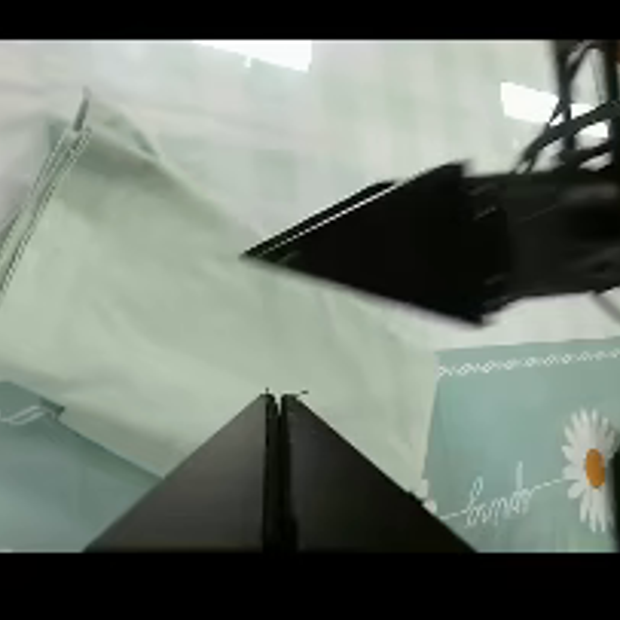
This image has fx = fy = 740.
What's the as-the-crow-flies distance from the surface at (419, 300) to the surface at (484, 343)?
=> ~0.371 m
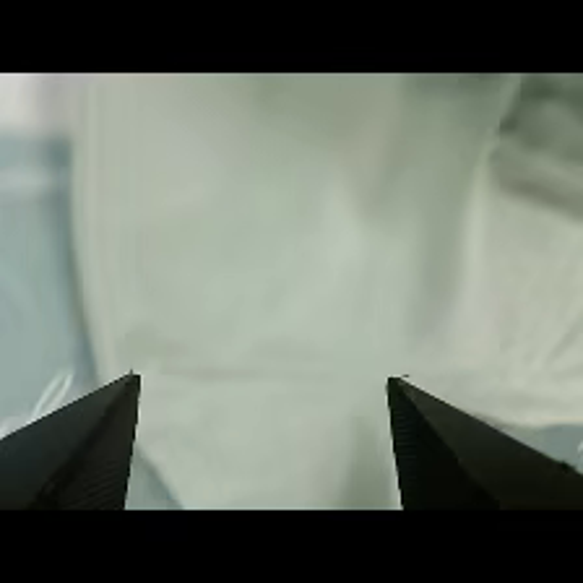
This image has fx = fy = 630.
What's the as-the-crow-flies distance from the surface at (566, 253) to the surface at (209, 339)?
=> ~0.216 m
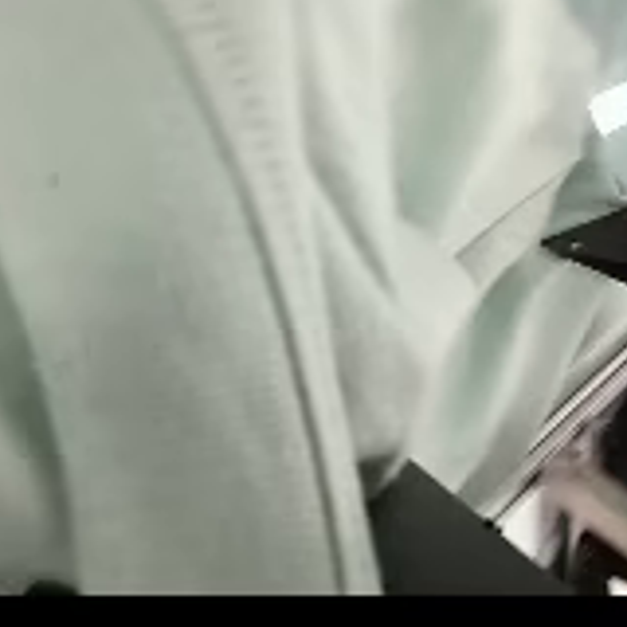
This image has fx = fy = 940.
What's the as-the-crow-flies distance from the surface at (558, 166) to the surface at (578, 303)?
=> ~0.105 m
